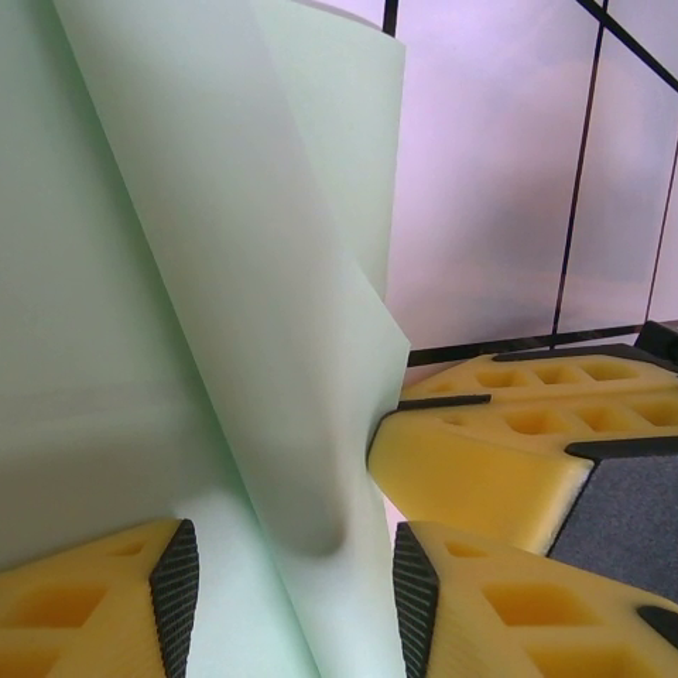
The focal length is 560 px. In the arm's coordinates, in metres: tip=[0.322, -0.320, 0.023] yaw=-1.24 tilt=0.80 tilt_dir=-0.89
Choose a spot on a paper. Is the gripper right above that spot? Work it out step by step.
Paper: at (197, 91)
Spot straight below the gripper: (242, 514)
Offset right in the picture ≈ -0.011 m
Offset up in the picture ≈ 0.072 m
Picture right, in the arm's axes = (cos(yaw), sin(yaw)) = (cos(-1.24), sin(-1.24)) = (0.325, -0.946)
Picture up, in the arm's axes = (-sin(yaw), cos(yaw)) = (0.946, 0.325)
Move = offset right × picture right + offset up × picture up = -0.011 × (0.325, -0.946) + 0.072 × (0.946, 0.325) = (0.065, 0.034) m
Goal = tip + move = (0.322, -0.320) + (0.065, 0.034) = (0.387, -0.286) m
Distance to move = √(0.065² + 0.034²) = 0.073 m
Lined up (within 0.02 m)? 0.073 ≥ 0.02, so no
